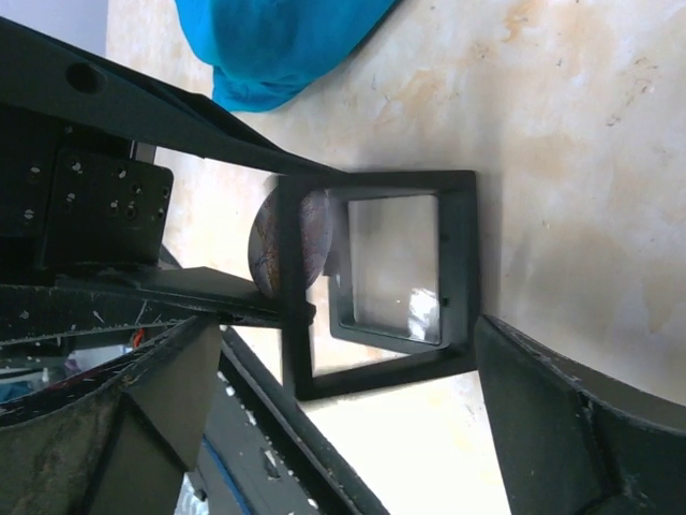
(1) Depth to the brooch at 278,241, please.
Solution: The range from the camera to the brooch at 278,241 is 0.135 m.
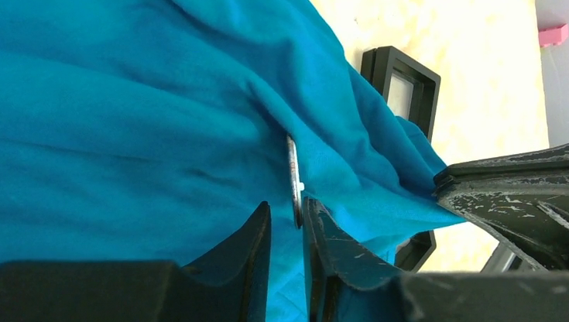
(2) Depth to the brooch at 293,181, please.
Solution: The range from the camera to the brooch at 293,181 is 0.143 m.
